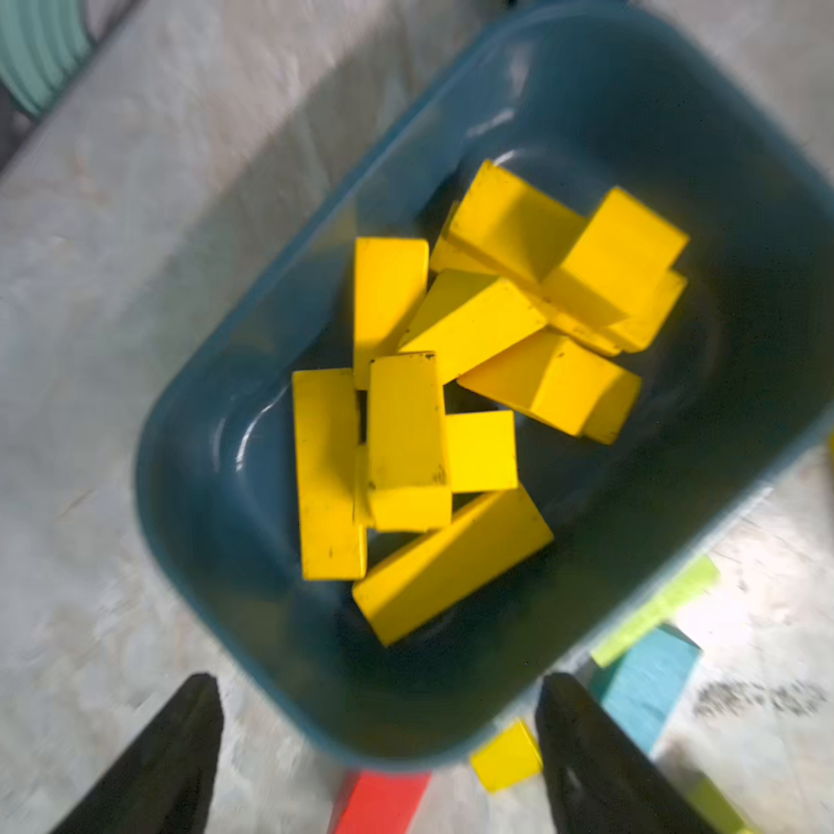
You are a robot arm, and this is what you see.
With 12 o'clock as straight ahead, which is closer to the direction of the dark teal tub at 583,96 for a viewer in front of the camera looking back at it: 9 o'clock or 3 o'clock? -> 9 o'clock
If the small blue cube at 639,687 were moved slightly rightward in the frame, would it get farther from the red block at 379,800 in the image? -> yes
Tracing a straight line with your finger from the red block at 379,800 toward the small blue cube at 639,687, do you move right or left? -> right
